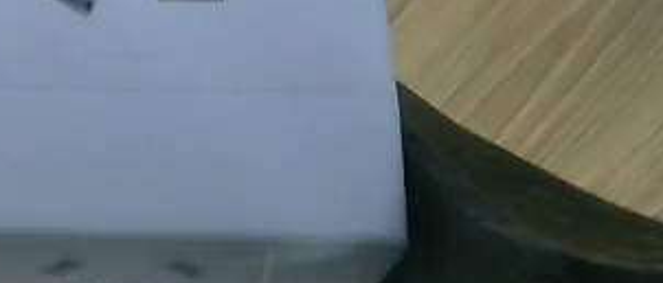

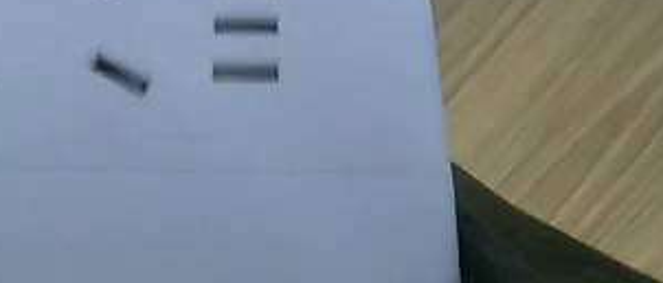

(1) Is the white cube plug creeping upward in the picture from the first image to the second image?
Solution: No.
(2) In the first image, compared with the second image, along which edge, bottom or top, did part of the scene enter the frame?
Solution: Bottom.
